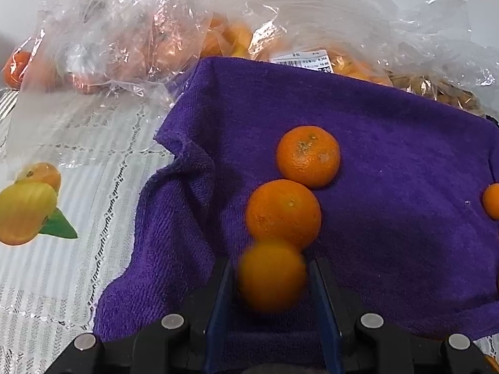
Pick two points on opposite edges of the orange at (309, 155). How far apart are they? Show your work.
True size ~ 4.0 cm
Endpoints: (278, 143), (338, 167)
Size in pixels = sqrt((338 - 278)**2 + (167 - 143)**2) = 65 px
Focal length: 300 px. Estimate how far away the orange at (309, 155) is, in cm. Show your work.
Distance from the camera = focal length * true size / size in pixels = 300 * 4.0 / 65 = 18.5 cm
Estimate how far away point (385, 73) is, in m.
0.291
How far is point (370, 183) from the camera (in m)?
0.207
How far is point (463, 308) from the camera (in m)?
0.155
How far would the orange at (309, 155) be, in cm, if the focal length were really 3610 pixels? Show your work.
Distance from the camera = focal length * true size / size in pixels = 3610 * 4.0 / 65 = 222.2 cm
